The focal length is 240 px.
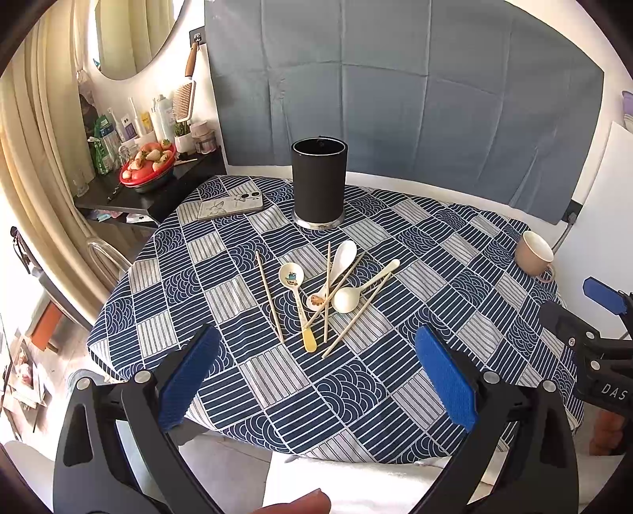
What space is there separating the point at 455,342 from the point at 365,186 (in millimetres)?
478

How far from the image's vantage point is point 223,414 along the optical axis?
9.86 inches

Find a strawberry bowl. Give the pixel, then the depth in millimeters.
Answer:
(148, 166), 471 millimeters

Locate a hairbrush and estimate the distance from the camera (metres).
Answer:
(185, 99), 0.474 metres

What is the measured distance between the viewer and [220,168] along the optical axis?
71.5cm

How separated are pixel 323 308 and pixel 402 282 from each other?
0.488 feet

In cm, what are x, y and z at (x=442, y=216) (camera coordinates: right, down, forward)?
(30.4, -9.7, 52.3)

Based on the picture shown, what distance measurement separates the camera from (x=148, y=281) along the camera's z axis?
398 millimetres

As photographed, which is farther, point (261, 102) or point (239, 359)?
point (261, 102)

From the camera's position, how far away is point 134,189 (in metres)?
0.536

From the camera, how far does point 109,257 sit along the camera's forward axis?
0.544 meters

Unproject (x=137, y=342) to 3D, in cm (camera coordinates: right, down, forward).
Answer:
(-29.9, 14.2, 30.9)

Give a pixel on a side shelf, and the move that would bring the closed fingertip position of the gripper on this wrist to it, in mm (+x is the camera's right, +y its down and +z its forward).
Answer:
(146, 189), offset (-439, -209, 373)

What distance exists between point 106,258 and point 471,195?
1316 mm

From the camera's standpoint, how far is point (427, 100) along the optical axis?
44.7 cm

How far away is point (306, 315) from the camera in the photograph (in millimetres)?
359

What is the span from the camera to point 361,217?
1.716 ft

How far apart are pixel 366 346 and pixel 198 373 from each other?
27.8 centimetres

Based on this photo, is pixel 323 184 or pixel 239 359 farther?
pixel 323 184
